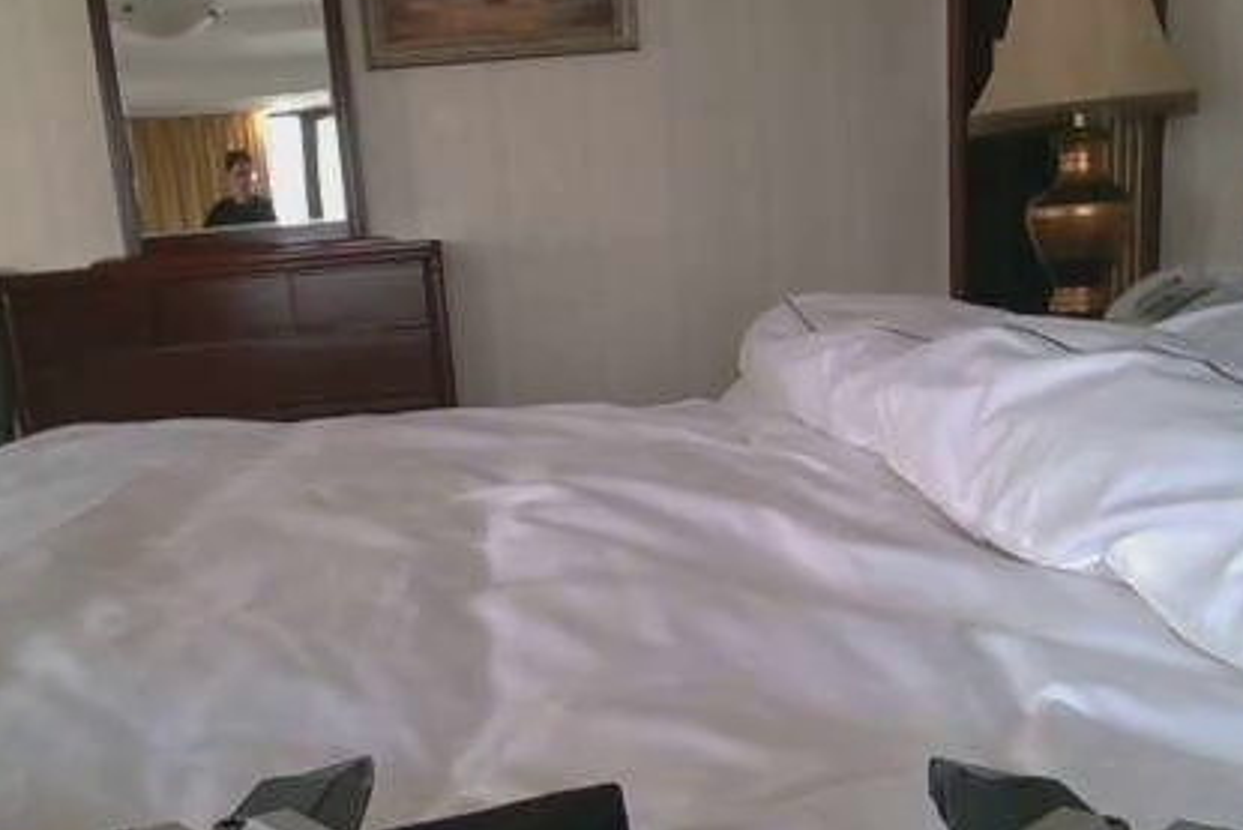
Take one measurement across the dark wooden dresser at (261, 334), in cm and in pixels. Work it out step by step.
True size ≈ 114.0 cm
Endpoints: (9, 352), (445, 322)
Apparent size = √((445 − 9)² + (352 − 322)²) = 437 px
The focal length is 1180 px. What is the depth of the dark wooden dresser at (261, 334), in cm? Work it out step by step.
Distance from the camera = focal length × true size ÷ apparent size = 1180 × 114.0 ÷ 437 = 307.8 cm
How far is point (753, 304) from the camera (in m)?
3.662
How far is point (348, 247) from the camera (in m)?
3.081
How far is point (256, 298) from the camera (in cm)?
307.9
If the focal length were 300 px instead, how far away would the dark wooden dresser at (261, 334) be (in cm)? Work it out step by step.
Distance from the camera = focal length × true size ÷ apparent size = 300 × 114.0 ÷ 437 = 78.3 cm
